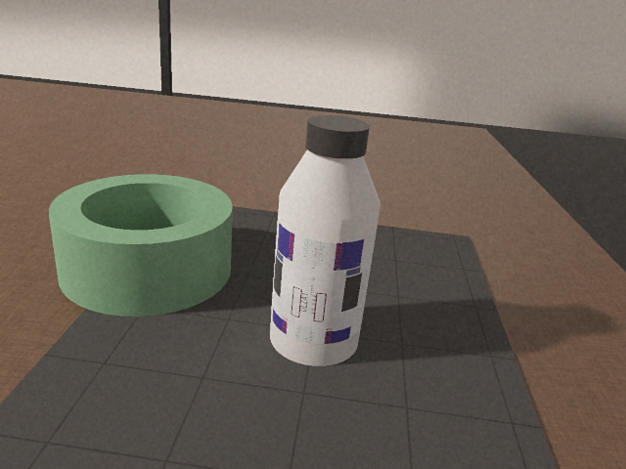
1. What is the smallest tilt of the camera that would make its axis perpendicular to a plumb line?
around 26°
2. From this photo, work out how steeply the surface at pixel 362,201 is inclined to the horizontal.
around 63°
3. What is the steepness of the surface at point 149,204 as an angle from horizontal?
around 90°
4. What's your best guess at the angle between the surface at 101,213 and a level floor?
around 90°
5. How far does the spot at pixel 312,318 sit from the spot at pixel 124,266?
around 11 cm
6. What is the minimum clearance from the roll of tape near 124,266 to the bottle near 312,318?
around 5 cm
